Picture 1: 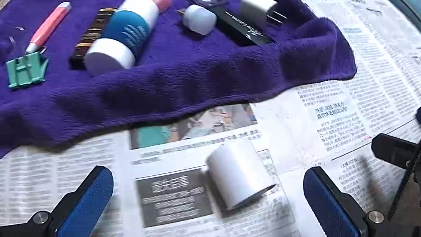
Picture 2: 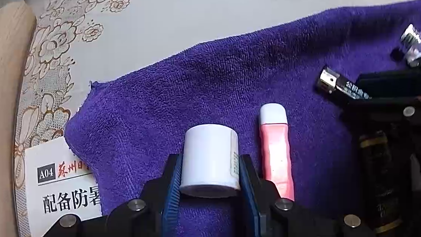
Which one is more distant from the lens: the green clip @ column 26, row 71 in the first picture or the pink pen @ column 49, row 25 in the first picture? The pink pen
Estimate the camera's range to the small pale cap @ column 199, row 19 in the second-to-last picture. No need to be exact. 191 mm
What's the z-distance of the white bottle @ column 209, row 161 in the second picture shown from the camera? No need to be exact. 104 mm
